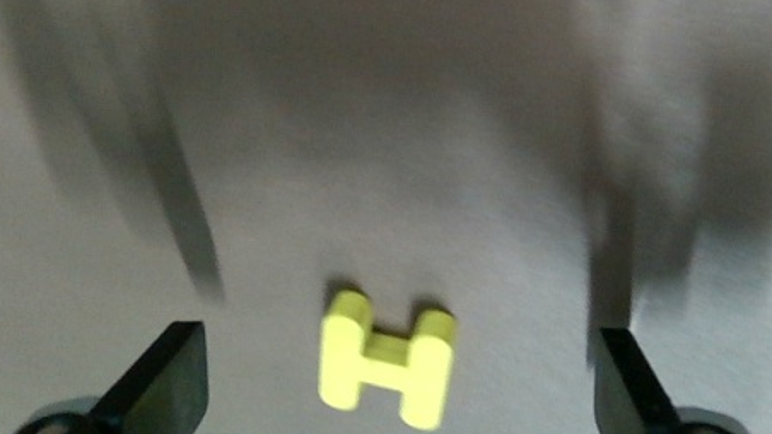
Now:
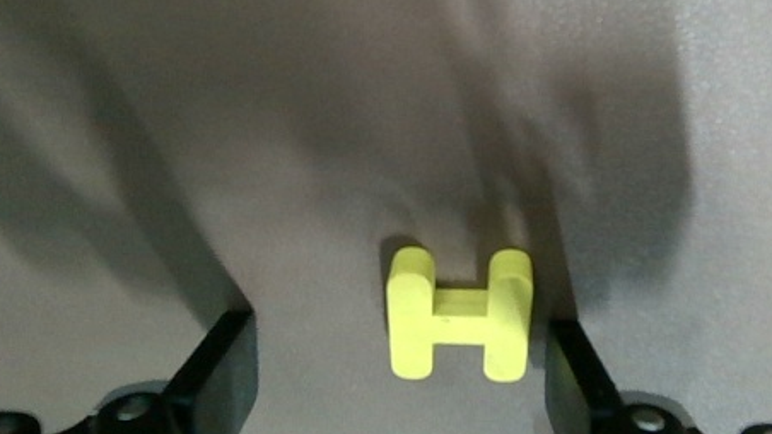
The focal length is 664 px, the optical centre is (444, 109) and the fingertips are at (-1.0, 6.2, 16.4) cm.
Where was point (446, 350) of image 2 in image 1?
[369, 389]
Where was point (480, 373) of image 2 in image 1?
[398, 416]
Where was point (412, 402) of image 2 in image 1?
[337, 429]
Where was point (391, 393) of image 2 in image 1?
[320, 419]
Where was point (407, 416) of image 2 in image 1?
out of view
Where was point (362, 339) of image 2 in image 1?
[301, 363]
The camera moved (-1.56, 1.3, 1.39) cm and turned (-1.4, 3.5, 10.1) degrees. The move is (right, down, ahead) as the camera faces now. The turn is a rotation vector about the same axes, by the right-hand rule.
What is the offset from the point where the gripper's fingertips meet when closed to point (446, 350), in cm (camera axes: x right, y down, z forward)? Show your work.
Match in image 1: (369, 389)
Lens distortion: small
Without the rotation = (369, 389) rotated by (1.4, -3.5, -10.1) degrees = (378, 384)
Parallax in x = 378 − 446 = -68 px
Pixels from centre = 378 − 444 = -66 px
Depth = (focal length × move right − pixels from centre × move ahead) ÷ parallax = (664 × (-1.56) − (-66) × 1.39) ÷ (-68) = (-1035.84 − (-91.74)) ÷ (-68) = -944.1 ÷ (-68) = 13.9 cm
Right of the camera = (x − centre x) × depth ÷ focal length = (446 − 444) × 13.9 ÷ 664 = 0.0 cm
Down from the camera = (y − centre y) × depth ÷ focal length = (350 − 109) × 13.9 ÷ 664 = 5.0 cm
From the fingertips = (right, down, depth) − fingertips = (0.0, 5.0, 13.9) − (-1.0, 6.2, 16.4) = (1.0, -1.2, -2.5) cm
Would the fingertips close on that exact spot? maybe
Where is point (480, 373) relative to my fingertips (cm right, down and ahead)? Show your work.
Match in image 1: (398, 416)
Lens distortion: small
Without the rotation = (398, 416) rotated by (1.4, -3.5, -10.1) degrees = (411, 404)
Parallax in x = 411 − 480 = -69 px
Pixels from centre = 411 − 444 = -33 px
Depth = (focal length × move right − pixels from centre × move ahead) ÷ parallax = (664 × (-1.56) − (-33) × 1.39) ÷ (-69) = (-1035.84 − (-45.87)) ÷ (-69) = -989.97 ÷ (-69) = 14.3 cm
Right of the camera = (x − centre x) × depth ÷ focal length = (480 − 444) × 14.3 ÷ 664 = 0.8 cm
Down from the camera = (y − centre y) × depth ÷ focal length = (373 − 109) × 14.3 ÷ 664 = 5.7 cm
From the fingertips = (right, down, depth) − fingertips = (0.8, 5.7, 14.3) − (-1.0, 6.2, 16.4) = (1.8, -0.5, -2.1) cm
Would the fingertips close on that exact spot? yes
